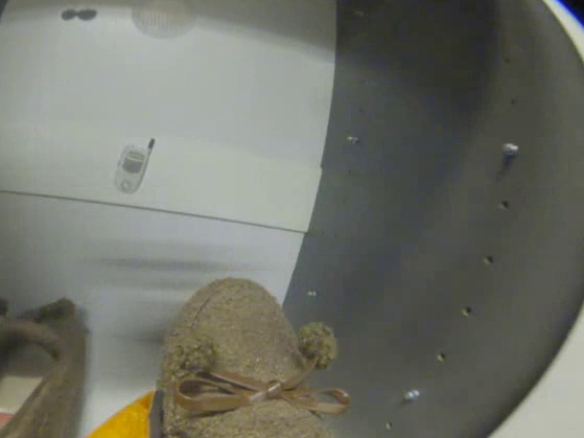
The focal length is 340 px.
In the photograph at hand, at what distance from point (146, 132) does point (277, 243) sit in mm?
171

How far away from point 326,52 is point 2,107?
325 mm

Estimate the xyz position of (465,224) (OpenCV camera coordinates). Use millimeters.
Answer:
(98, 0, 173)

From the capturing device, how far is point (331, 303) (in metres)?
0.277

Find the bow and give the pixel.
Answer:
[258,392]

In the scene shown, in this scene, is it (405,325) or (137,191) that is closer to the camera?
(405,325)

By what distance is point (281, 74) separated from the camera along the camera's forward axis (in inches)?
12.36

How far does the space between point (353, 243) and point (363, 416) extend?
0.147m

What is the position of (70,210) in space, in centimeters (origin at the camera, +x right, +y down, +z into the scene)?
(-19.2, -1.3, 25.6)

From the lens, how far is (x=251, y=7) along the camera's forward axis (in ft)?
0.960

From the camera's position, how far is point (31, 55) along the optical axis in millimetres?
214

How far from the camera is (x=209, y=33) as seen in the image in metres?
0.281

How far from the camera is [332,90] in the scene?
334 millimetres

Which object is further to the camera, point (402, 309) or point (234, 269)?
point (234, 269)

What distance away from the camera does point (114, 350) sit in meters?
0.272

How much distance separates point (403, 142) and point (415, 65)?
2.74 inches

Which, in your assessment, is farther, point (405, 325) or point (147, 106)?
point (147, 106)

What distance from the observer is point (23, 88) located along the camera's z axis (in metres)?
0.217
